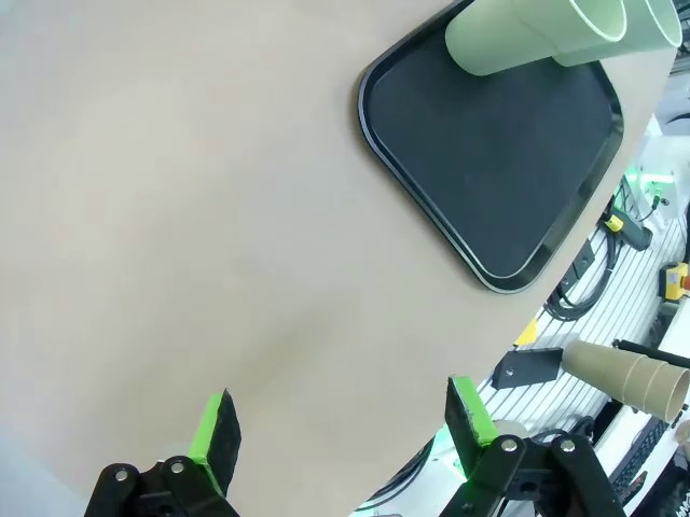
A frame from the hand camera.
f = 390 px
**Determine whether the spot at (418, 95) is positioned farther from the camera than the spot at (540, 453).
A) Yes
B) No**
A) Yes

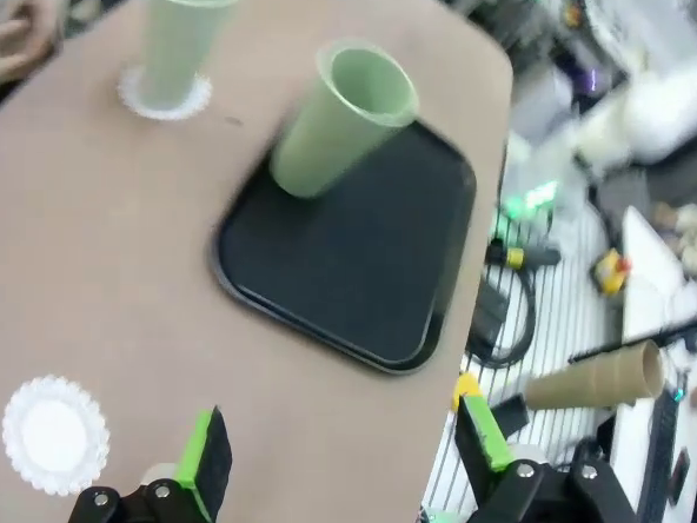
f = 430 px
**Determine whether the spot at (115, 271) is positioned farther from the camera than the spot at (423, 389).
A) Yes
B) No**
B) No

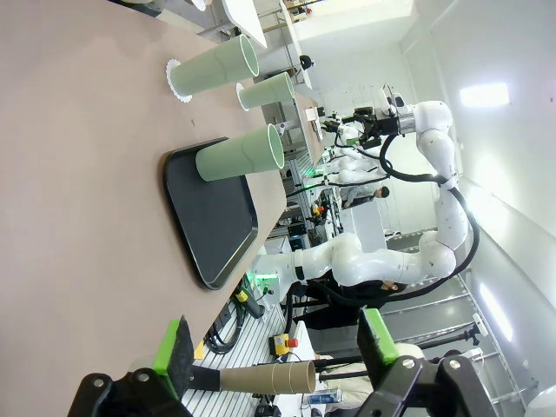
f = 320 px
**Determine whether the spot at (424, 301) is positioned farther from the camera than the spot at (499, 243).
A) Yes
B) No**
A) Yes

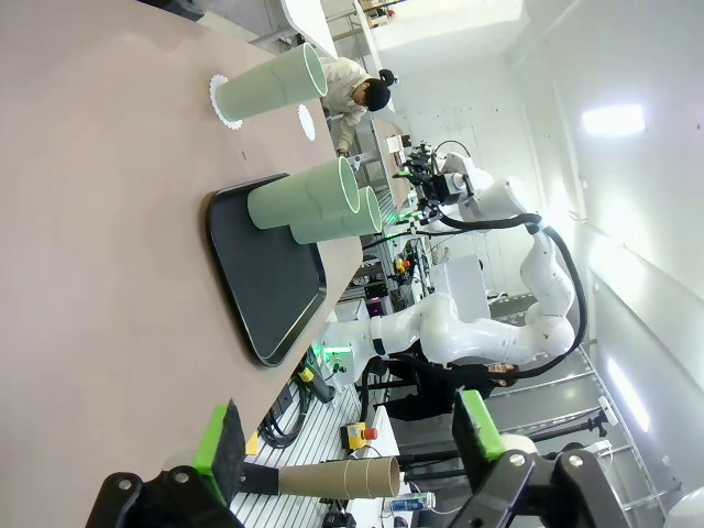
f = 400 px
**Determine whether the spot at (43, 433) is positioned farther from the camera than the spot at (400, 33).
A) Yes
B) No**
B) No

